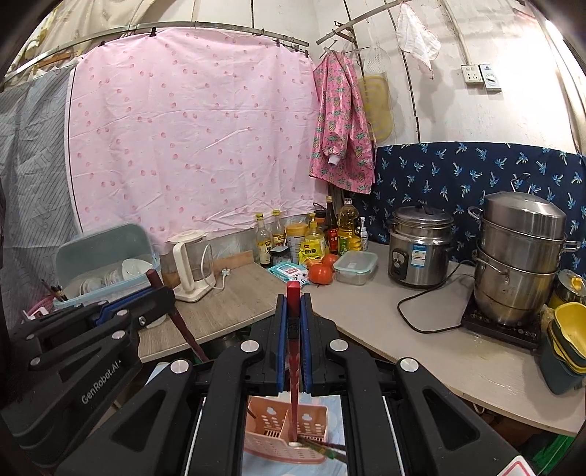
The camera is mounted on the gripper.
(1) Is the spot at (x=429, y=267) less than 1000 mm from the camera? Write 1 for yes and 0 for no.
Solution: 1
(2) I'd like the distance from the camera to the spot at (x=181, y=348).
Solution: Roughly 523 mm
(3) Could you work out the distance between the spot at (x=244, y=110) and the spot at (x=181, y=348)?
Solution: Roughly 950 mm
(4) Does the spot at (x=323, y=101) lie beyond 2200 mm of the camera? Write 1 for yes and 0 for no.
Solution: 0
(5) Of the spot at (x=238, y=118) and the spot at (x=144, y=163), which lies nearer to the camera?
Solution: The spot at (x=144, y=163)
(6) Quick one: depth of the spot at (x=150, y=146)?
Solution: Roughly 658 mm
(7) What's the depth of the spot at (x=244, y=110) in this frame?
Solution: Roughly 860 mm
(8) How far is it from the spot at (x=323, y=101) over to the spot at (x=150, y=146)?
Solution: Roughly 810 mm
